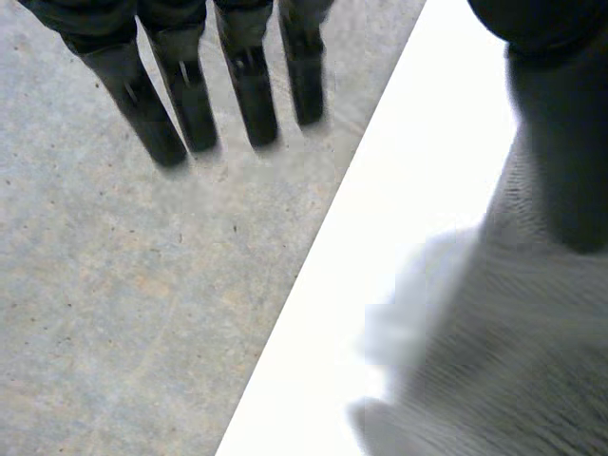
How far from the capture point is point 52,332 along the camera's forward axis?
0.396m

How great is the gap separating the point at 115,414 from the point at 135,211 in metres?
0.227

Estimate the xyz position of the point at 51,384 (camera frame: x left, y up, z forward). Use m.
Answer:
(0.268, -0.163, 0.392)

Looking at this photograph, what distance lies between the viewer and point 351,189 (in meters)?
0.462

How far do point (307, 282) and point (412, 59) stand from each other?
1.099 ft

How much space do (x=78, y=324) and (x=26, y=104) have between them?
250 millimetres

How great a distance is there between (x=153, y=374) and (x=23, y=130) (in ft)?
1.004

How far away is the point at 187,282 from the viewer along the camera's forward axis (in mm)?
443

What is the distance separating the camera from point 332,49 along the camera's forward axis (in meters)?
0.532

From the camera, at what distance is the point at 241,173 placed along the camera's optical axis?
1.559 ft

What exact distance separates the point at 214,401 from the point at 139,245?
20.4 centimetres

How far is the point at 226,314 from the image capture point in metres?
0.454

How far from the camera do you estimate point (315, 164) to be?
508 millimetres

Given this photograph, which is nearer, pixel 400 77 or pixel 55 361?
pixel 55 361

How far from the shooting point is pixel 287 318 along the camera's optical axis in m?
0.442

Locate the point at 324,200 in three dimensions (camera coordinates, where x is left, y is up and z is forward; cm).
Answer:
(-2.6, 4.1, 50.6)

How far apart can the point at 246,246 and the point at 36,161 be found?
0.818 ft

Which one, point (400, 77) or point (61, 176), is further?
point (400, 77)

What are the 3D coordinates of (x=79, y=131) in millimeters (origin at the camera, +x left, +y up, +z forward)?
(257, 113, 421)

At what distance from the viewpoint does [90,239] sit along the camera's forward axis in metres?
0.415
